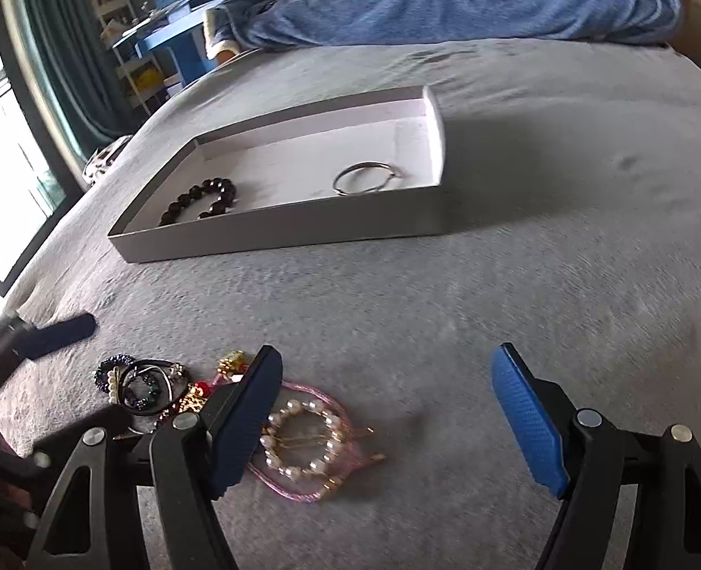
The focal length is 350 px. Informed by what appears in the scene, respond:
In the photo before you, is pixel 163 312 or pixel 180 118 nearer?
pixel 163 312

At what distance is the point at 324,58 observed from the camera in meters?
0.671

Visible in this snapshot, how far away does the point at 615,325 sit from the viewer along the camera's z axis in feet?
0.447

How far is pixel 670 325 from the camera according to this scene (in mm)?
122

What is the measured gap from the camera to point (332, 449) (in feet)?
0.444

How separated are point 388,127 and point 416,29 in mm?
617

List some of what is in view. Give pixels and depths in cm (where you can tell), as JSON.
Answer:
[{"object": "metal bangle", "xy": [366, 179]}, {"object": "black bead bracelet", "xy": [200, 202]}, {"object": "pearl bracelet", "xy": [304, 438]}, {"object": "grey blanket", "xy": [613, 289], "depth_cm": 14.9}, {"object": "shallow box", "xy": [287, 233], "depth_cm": 22.5}]

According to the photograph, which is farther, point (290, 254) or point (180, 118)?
point (180, 118)

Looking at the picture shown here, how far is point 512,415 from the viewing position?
9.1 cm

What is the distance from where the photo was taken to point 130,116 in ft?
5.385

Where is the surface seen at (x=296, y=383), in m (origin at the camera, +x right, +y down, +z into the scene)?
(-0.027, 0.049, 0.168)

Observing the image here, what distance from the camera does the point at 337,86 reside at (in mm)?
474

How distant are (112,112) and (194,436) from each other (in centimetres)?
227.2

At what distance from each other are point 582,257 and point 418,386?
122 millimetres

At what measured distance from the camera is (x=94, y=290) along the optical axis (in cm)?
28.1

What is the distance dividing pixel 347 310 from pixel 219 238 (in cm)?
11.5

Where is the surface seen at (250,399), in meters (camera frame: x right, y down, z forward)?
(-0.029, 0.033, 0.092)
